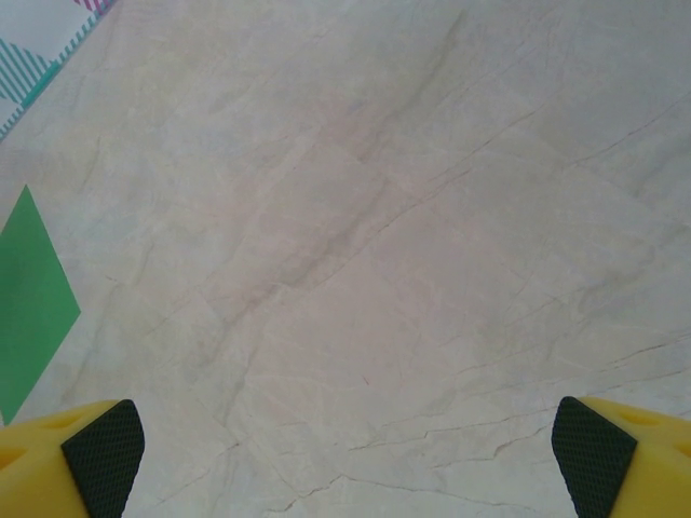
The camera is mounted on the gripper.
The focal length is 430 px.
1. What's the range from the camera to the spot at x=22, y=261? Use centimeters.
48 cm.
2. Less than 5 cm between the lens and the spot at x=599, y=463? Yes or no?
No.
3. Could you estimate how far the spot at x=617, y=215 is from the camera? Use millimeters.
183 mm.
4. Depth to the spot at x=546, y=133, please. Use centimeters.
20 cm.
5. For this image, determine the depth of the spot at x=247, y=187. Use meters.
0.30 m.
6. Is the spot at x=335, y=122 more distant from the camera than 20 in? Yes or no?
No.
